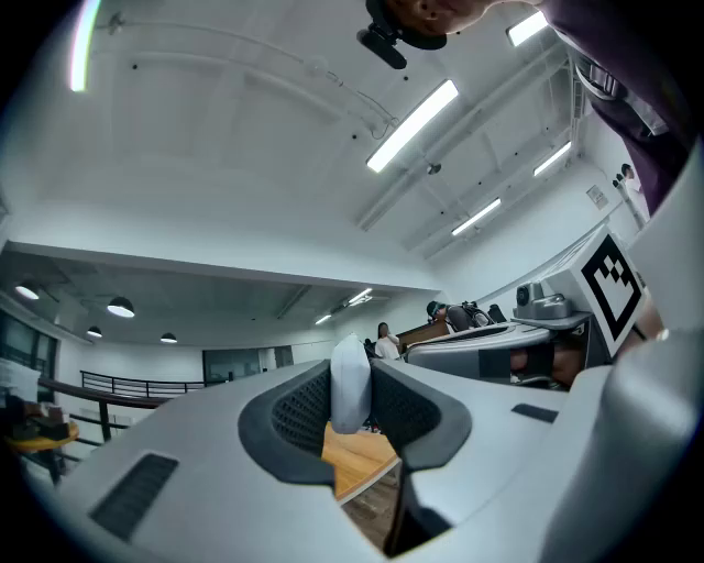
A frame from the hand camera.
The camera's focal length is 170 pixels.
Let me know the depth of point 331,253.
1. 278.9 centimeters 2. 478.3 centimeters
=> 1. 278.9 centimeters
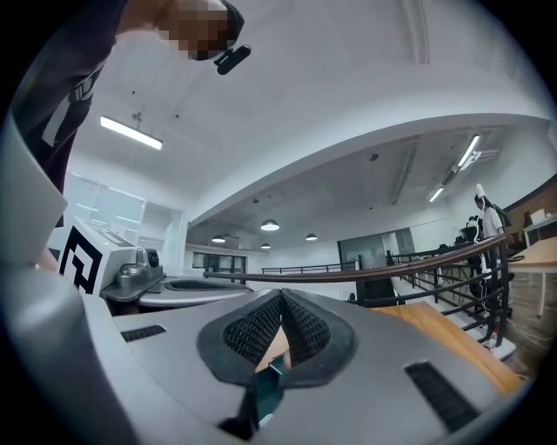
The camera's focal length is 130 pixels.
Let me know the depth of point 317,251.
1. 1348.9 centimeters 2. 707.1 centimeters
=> 2. 707.1 centimeters
